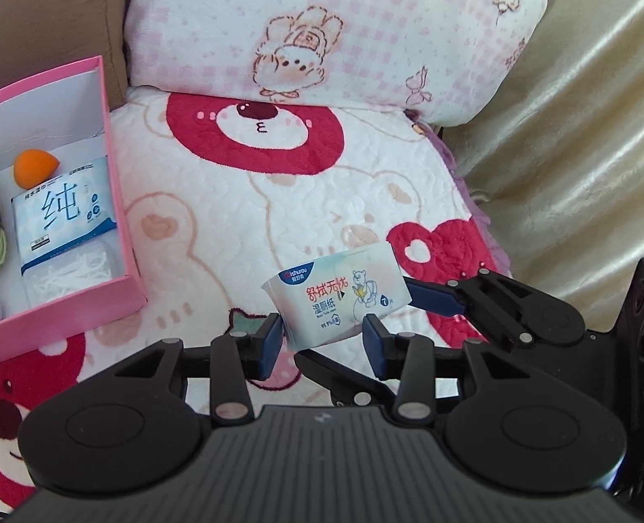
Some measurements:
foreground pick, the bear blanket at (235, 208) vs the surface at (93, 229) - the surface at (93, 229)
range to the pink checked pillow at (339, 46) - 0.319 meters
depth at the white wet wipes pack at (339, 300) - 0.166 meters
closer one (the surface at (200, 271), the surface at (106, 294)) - the surface at (106, 294)
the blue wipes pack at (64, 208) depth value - 0.207 meters
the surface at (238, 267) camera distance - 0.283 meters
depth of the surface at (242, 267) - 0.285 meters
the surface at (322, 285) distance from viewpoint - 0.163 meters
